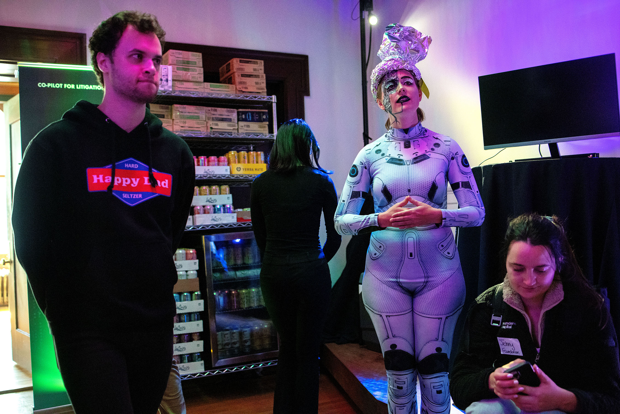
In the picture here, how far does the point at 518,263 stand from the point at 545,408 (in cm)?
42

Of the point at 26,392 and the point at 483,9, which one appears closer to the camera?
the point at 483,9

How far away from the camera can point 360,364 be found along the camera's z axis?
10.9ft

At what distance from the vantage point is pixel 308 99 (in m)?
4.48

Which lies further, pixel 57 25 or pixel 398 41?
pixel 57 25

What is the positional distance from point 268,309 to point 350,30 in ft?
10.6

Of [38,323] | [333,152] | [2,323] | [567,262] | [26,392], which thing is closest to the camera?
[567,262]

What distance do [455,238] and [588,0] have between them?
1.43 m

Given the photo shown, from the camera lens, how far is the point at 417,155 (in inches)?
76.6

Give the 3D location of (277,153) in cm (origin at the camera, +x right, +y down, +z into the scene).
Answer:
(-16, -27, 237)

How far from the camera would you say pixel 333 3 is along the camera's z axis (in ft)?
15.0

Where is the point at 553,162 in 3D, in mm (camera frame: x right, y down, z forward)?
(1077, -198, 2094)

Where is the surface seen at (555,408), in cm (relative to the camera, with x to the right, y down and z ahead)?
(71, 58, 137)

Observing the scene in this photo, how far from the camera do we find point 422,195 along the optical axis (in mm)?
1906

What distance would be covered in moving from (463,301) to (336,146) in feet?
9.41

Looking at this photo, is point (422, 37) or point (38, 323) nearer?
point (422, 37)

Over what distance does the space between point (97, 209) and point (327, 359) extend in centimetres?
280

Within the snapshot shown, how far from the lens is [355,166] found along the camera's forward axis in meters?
2.06

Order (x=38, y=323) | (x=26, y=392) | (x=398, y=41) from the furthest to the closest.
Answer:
(x=26, y=392)
(x=38, y=323)
(x=398, y=41)

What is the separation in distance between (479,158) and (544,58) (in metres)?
0.76

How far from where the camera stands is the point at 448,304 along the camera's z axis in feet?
5.93

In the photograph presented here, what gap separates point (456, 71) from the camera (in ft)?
11.3

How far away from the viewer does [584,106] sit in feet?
7.13
